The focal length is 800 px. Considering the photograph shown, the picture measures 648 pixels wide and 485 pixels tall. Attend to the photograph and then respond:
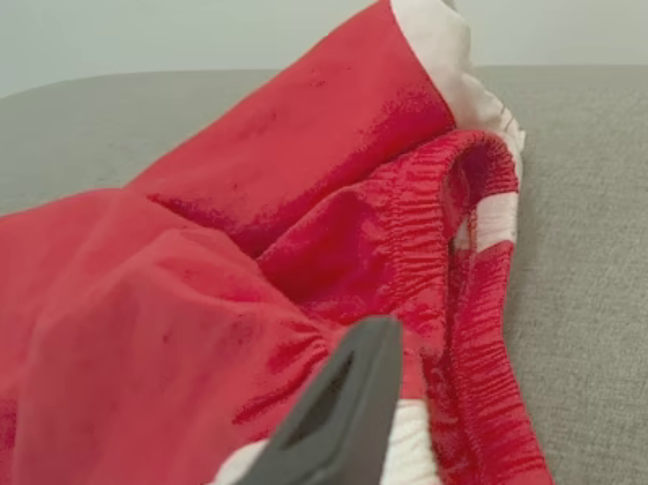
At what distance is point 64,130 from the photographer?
0.542 metres

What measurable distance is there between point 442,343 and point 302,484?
5.58 inches

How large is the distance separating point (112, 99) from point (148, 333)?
381 mm

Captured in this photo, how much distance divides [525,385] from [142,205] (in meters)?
0.138

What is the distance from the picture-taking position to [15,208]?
442mm

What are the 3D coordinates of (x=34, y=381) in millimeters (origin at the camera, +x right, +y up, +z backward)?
(-72, -37, -238)

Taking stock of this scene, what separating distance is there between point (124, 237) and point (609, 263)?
15.2cm

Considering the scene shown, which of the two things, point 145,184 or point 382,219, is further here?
point 145,184

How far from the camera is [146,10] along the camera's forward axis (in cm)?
90.8

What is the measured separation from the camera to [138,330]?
0.763 ft

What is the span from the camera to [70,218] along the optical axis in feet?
1.052

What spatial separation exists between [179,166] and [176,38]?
24.86 inches

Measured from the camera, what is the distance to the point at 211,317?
224 millimetres

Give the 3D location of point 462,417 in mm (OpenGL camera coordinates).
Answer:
(35, -46, -209)

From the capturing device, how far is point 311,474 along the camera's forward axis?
85 millimetres

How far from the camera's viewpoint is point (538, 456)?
0.631 feet

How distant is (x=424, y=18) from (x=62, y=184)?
247 mm

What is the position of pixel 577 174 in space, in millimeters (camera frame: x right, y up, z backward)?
(101, 30, -320)

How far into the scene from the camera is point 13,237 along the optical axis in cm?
33.6
